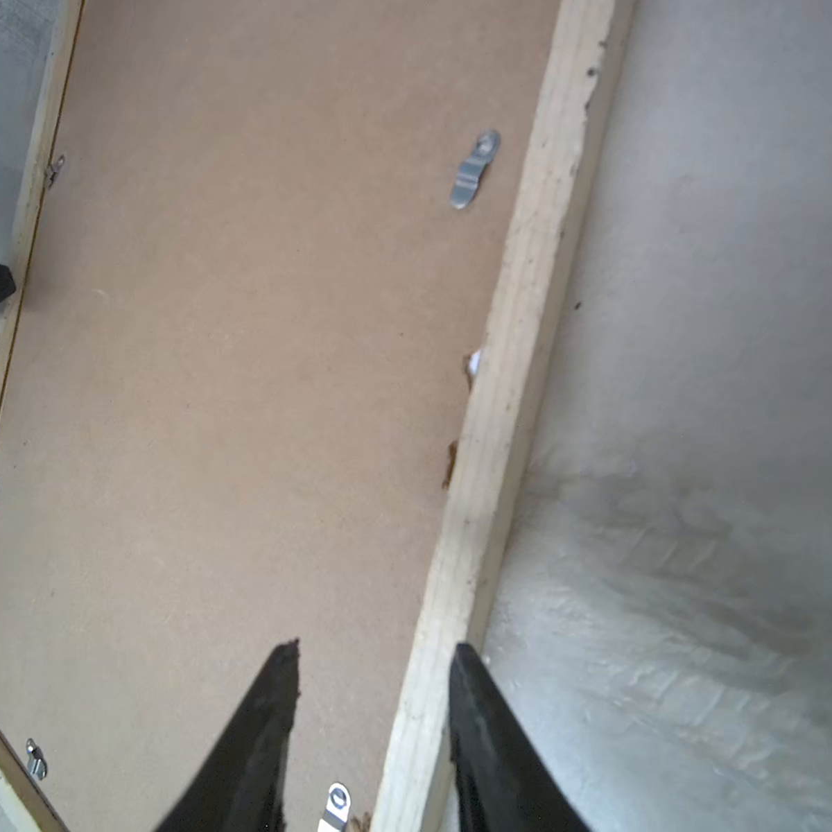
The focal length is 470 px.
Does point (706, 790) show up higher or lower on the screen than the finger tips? lower
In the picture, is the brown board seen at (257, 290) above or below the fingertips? above
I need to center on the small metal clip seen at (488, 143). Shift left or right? right
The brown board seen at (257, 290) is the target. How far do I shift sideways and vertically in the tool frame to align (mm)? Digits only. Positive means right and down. (-45, -42)
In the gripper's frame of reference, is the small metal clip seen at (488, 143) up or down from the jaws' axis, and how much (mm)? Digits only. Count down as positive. -92
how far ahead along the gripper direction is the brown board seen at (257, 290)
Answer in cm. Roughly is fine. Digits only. 13
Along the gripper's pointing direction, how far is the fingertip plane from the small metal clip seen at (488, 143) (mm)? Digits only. 104
